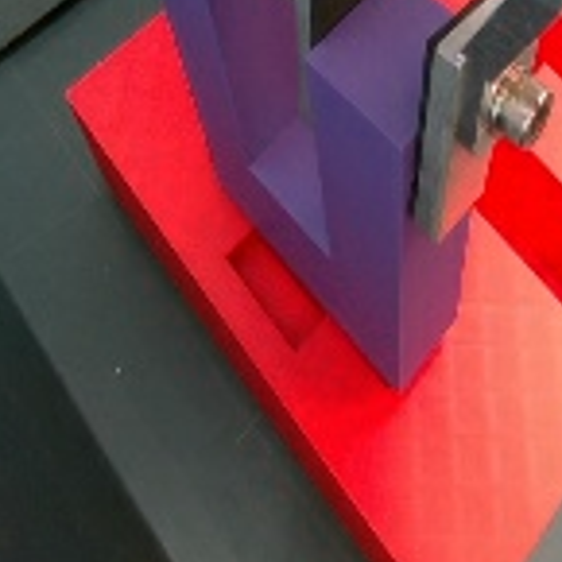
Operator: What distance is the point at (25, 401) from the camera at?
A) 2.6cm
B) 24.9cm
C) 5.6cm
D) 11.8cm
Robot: B
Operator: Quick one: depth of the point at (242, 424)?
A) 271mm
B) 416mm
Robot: A
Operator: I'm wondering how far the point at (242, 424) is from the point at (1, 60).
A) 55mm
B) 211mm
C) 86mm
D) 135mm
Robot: B
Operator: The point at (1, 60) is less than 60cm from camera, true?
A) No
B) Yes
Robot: B
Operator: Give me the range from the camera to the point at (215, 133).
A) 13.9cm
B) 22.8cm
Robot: B
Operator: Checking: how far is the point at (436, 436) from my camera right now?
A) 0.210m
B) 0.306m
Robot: A
